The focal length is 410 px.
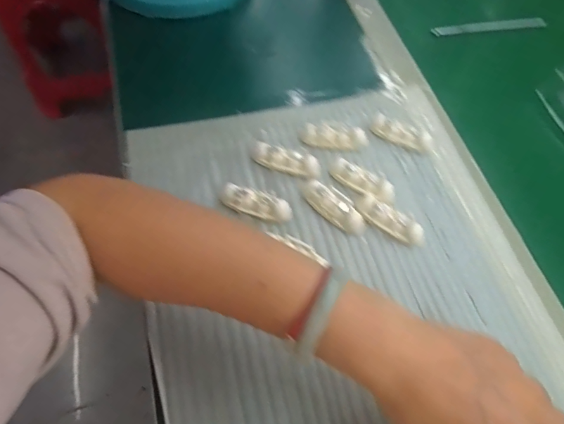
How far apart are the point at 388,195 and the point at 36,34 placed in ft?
4.389

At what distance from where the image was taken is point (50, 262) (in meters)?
0.211

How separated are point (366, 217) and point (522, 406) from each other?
0.628 feet

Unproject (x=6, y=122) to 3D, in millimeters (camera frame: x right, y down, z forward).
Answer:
(-1089, -356, 1637)

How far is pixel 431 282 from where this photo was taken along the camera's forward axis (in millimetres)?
347

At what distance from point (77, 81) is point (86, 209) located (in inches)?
54.11

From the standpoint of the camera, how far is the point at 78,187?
0.835ft

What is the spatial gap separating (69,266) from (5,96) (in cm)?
172.6

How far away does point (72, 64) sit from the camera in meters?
1.375

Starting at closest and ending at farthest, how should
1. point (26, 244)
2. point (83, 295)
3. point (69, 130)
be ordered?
point (26, 244) → point (83, 295) → point (69, 130)

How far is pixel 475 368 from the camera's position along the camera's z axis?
21.4 centimetres

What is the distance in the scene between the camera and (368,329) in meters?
0.215

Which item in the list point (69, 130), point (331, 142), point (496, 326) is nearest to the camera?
point (496, 326)

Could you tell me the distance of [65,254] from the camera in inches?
8.56

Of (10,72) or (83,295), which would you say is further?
(10,72)

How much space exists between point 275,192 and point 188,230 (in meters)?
0.126

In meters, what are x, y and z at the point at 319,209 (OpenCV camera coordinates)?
(0.035, -0.002, 0.369)

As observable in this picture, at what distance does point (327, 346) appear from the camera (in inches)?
8.49

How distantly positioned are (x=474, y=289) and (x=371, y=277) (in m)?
0.089

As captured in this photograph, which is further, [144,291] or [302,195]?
[302,195]

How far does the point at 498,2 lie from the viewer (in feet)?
2.154

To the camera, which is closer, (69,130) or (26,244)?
(26,244)

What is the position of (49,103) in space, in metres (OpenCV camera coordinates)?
(-0.803, -0.376, 1.425)
